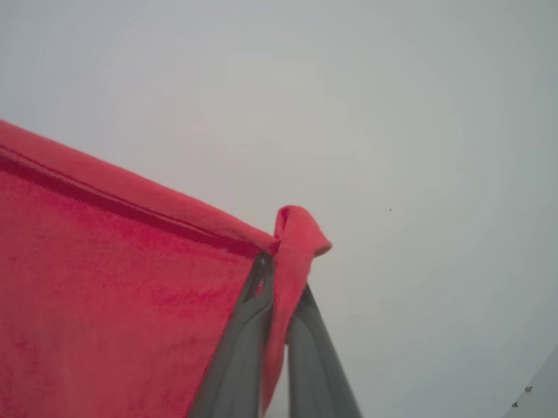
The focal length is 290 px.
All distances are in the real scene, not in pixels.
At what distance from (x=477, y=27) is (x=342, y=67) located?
165mm

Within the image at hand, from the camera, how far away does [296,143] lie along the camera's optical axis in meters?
0.335

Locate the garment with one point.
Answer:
(63, 279)

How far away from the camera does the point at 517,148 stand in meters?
0.330

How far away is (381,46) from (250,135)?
0.184 m

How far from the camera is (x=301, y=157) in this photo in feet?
1.112

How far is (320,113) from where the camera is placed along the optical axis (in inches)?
12.99

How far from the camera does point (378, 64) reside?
33.3 centimetres

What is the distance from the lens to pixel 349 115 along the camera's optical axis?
33.5cm

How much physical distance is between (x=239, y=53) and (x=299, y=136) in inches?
4.45

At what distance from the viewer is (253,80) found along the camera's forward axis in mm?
320

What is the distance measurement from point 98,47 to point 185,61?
95 millimetres

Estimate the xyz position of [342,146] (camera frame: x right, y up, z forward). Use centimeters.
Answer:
(7.5, 7.3, 33.9)

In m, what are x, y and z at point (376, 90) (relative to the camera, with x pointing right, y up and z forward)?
(0.115, 0.138, 0.335)

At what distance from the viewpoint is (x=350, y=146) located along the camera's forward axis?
339 millimetres
